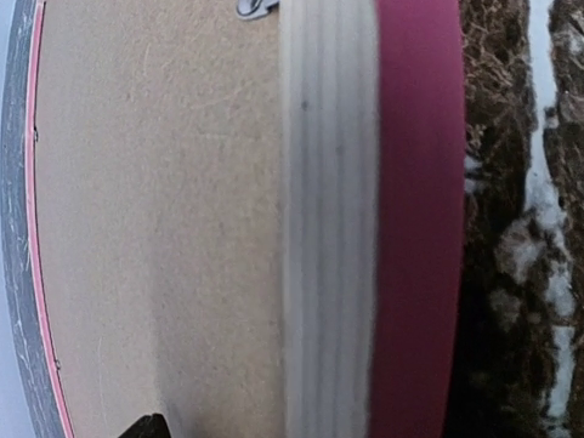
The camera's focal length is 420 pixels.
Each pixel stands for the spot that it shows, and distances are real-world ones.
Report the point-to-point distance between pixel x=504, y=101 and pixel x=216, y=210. Looks like 7.3cm.
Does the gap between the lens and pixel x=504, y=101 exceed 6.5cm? yes
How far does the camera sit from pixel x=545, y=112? Close to 7.7cm.
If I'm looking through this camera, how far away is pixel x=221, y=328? 10.4cm.
